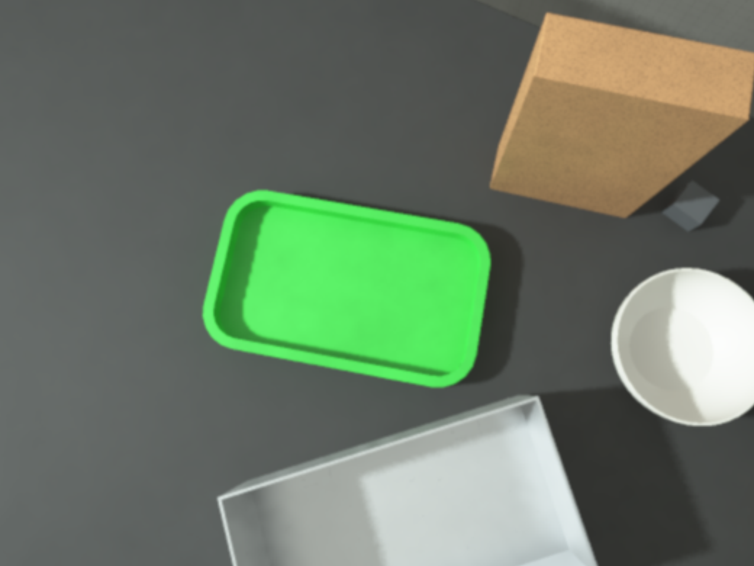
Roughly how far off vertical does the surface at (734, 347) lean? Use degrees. 39 degrees.
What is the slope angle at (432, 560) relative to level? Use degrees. 0 degrees.
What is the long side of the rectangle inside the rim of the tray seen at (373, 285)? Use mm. 191 millimetres.
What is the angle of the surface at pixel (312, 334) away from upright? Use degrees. 90 degrees.
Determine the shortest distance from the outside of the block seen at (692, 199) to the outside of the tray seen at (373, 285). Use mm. 145 millimetres.
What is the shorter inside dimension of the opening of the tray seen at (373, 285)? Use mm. 108 millimetres.
